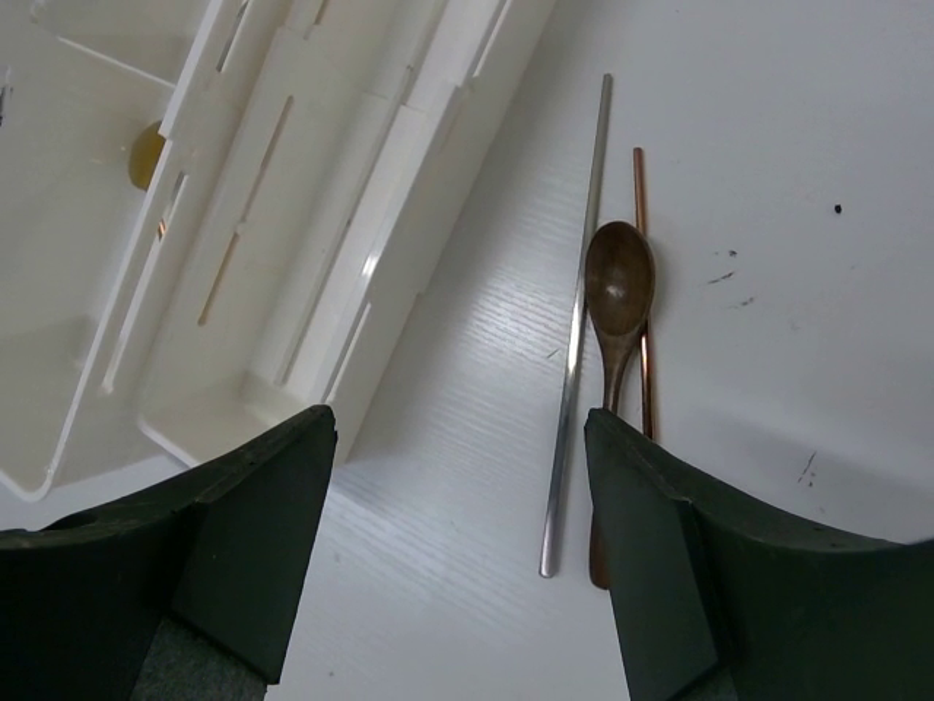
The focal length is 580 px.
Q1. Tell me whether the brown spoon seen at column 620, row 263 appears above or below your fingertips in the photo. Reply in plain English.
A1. In the photo, the brown spoon seen at column 620, row 263 is above the fingertips.

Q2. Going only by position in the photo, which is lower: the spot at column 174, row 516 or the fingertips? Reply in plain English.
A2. The spot at column 174, row 516 is lower in the photo.

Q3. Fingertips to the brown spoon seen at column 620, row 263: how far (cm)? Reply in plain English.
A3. Straight-line range from the fingertips to the brown spoon seen at column 620, row 263: 12.6 cm.

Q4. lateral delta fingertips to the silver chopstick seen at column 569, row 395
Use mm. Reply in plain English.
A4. Laterally, the silver chopstick seen at column 569, row 395 lies away from the gripper tips by 47 mm to the right.

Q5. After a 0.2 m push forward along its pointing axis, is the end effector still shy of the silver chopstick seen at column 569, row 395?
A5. No.

